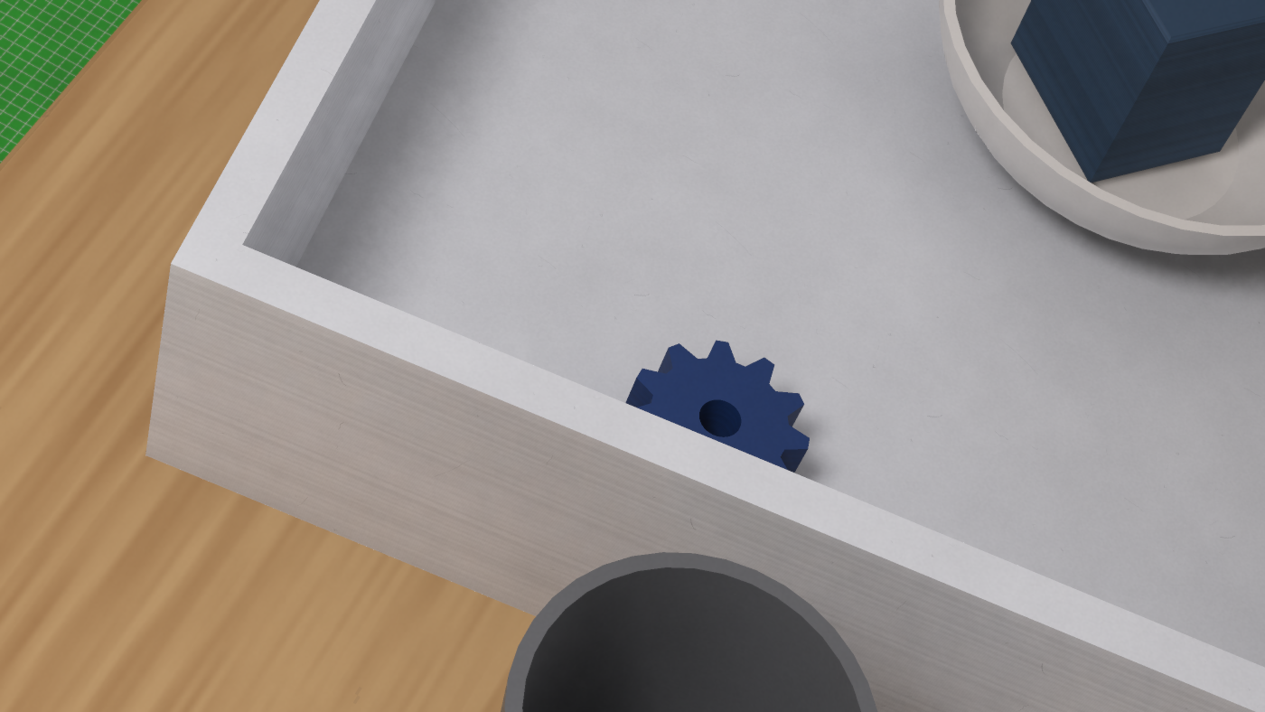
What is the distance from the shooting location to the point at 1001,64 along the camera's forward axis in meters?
0.658

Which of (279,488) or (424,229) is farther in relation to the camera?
(424,229)

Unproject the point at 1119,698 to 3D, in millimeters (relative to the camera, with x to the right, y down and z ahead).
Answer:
(98, 69, 501)

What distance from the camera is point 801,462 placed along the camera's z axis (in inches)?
22.97

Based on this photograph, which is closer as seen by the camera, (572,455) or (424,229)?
(572,455)

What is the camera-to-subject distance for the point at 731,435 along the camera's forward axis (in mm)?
555

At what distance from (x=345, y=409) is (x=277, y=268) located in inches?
1.35

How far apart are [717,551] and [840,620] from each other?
3.0 cm

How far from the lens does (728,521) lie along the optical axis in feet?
1.627

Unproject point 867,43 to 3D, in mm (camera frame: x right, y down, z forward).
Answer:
(62, -82, 659)

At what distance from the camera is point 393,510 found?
1.751ft

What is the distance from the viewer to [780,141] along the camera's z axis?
63.4 centimetres

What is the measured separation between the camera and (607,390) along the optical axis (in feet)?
1.909

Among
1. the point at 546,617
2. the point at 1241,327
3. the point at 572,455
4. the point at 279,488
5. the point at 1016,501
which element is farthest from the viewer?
the point at 1241,327

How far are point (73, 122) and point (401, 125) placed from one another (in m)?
0.078

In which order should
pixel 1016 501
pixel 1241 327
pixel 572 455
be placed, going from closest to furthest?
1. pixel 572 455
2. pixel 1016 501
3. pixel 1241 327

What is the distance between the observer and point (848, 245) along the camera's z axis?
62.1 cm

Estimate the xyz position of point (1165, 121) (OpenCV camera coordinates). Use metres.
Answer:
(0.134, -0.059, 0.629)

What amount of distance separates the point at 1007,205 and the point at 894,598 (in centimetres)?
17.2

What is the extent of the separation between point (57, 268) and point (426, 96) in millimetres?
103

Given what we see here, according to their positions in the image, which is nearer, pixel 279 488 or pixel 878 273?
pixel 279 488

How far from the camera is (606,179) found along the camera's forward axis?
24.22 inches

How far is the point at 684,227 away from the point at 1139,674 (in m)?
0.176
